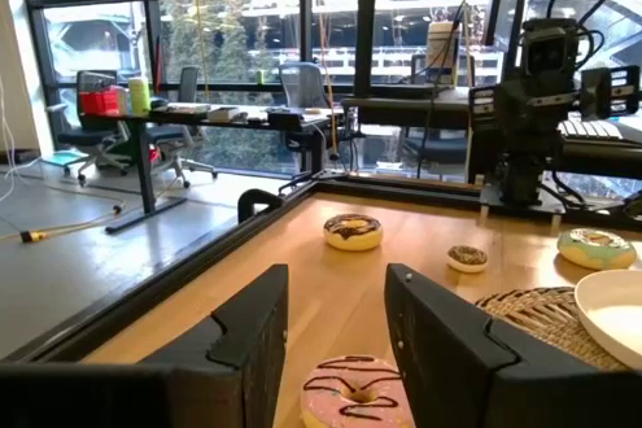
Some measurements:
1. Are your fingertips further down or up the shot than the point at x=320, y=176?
down
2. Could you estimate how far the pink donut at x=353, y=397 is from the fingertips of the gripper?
around 21.9cm
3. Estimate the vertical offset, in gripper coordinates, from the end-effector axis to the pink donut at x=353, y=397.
down by 17.0cm
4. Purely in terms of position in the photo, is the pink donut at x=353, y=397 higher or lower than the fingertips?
lower
